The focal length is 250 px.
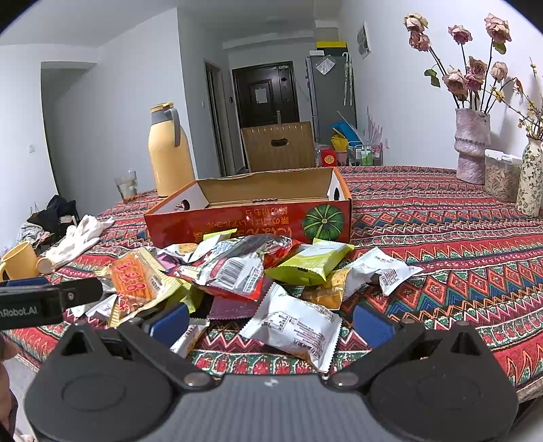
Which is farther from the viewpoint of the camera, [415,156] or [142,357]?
[415,156]

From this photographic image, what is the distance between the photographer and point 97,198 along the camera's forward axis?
3.105 m

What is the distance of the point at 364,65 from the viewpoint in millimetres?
1913

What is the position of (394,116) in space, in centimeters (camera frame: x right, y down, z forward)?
(89.6, -95.2, 153.0)

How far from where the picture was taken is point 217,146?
3.545 metres

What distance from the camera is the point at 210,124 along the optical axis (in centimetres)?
327.6

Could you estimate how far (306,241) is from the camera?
14.12 inches

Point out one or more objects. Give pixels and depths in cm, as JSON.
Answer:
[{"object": "orange snack", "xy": [134, 275], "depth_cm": 28.2}, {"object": "white packet", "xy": [295, 326], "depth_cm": 19.1}]

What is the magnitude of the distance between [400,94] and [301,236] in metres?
1.599

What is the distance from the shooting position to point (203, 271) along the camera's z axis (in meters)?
0.221

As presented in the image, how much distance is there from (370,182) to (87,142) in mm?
3808

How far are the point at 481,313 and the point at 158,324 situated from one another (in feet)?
0.940

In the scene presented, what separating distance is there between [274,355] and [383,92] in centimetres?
214.7

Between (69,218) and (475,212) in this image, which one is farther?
(69,218)

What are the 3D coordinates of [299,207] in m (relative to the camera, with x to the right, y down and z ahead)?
(0.036, -0.051, 0.334)

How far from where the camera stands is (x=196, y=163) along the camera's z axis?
2.862 metres

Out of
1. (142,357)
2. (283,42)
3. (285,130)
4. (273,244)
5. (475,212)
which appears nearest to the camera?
(142,357)

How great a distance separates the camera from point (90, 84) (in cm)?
226.8
